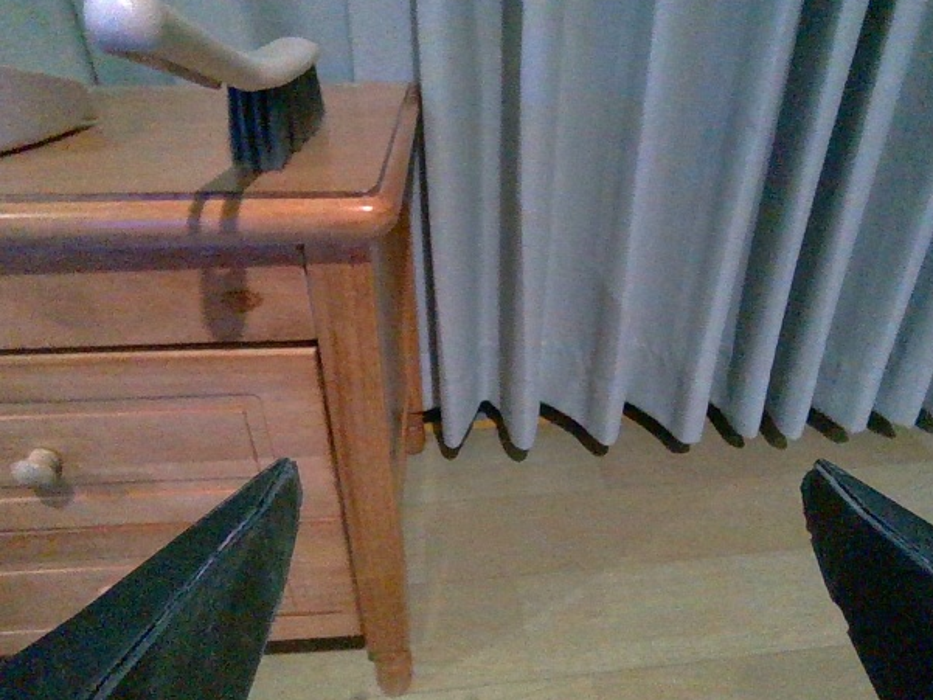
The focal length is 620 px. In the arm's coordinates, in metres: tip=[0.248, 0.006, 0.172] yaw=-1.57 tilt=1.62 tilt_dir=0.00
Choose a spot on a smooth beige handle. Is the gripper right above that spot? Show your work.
Smooth beige handle: pixel (39, 469)
Where the gripper would land: below the image
Gap right in the image ≈ -0.311 m
Gap up in the image ≈ 0.237 m
Image right, in the arm's axes = (cos(yaw), sin(yaw)) = (cos(-1.57), sin(-1.57)) = (0.001, -1.000)
Image up, in the arm's axes = (-sin(yaw), cos(yaw)) = (1.000, 0.001)
Move = gap right × image right + gap up × image up = -0.311 × (0.001, -1.000) + 0.237 × (1.000, 0.001) = (0.237, 0.311) m
Target = tip + move = (0.248, 0.006) + (0.237, 0.311) = (0.485, 0.317) m
Length of the move = √(0.237² + 0.311²) = 0.391 m
Lined up (within 0.02 m)? 0.391 ≥ 0.02, so no
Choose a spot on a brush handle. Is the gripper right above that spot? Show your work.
Brush handle: pixel (129, 22)
Where the gripper would land: below the image
Gap right in the image ≈ -0.148 m
Gap up in the image ≈ 0.184 m
Image right, in the arm's axes = (cos(yaw), sin(yaw)) = (cos(-1.57), sin(-1.57)) = (0.001, -1.000)
Image up, in the arm's axes = (-sin(yaw), cos(yaw)) = (1.000, 0.001)
Move = gap right × image right + gap up × image up = -0.148 × (0.001, -1.000) + 0.184 × (1.000, 0.001) = (0.184, 0.148) m
Target = tip + move = (0.248, 0.006) + (0.184, 0.148) = (0.432, 0.154) m
Length of the move = √(0.184² + 0.148²) = 0.236 m
Lined up (within 0.02 m)? 0.236 ≥ 0.02, so no
